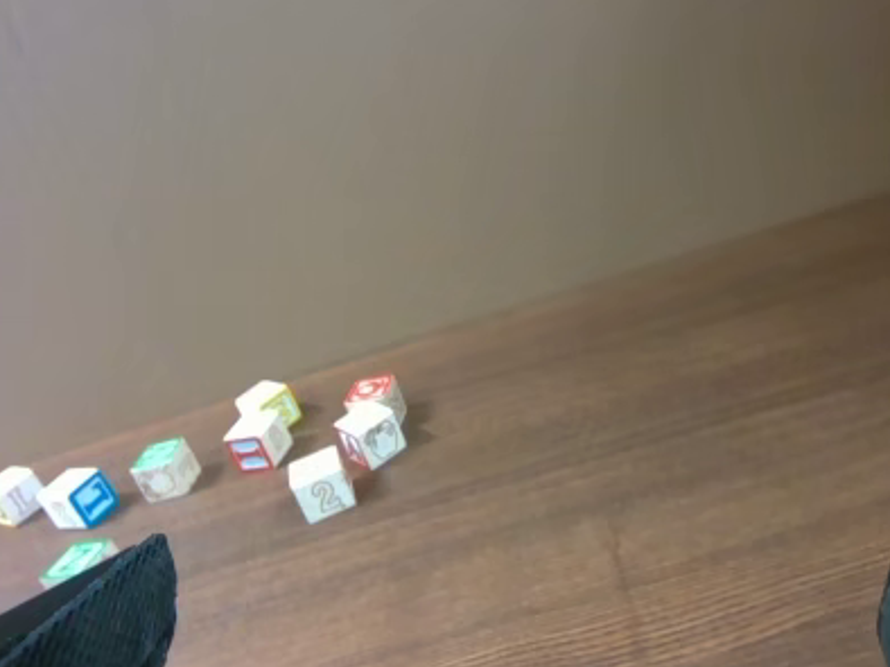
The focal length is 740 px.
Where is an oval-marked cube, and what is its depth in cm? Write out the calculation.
Position in the image: (75, 498)
Edge pixels: (62, 476), (98, 523)
Span in pixels = sqrt((98 - 62)^2 + (523 - 476)^2) = 59 px
Actual span ≈ 4.0 cm
Depth = focal length * actual span / span in pixels = 740 * 4.0 / 59 = 50.2 cm
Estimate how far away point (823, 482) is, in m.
0.356
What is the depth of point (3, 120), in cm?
51.7
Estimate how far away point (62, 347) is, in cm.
59.3
